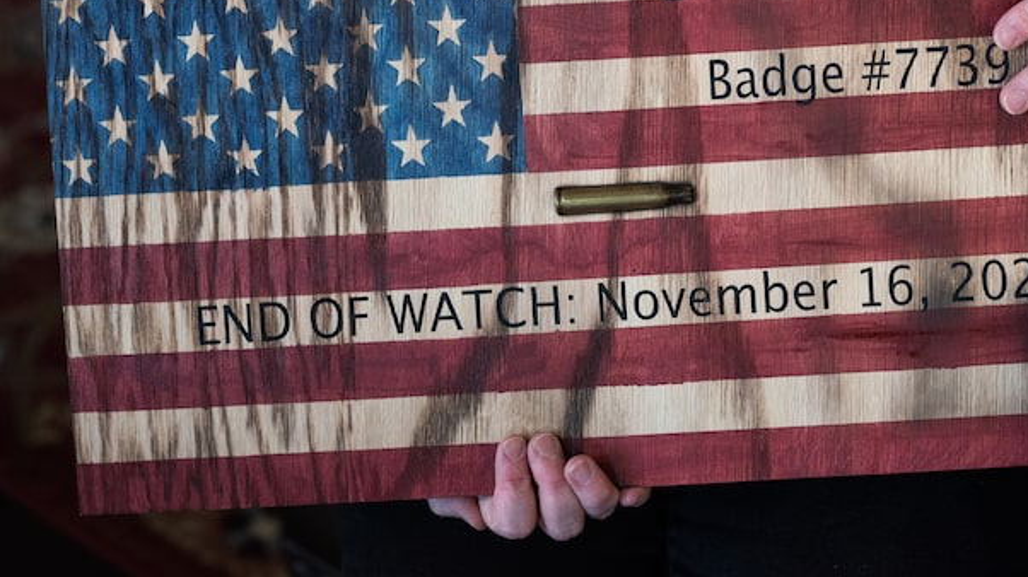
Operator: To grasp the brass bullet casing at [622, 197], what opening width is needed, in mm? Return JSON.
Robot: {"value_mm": 13}
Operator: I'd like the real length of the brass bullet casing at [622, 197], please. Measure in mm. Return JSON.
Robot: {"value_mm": 61}
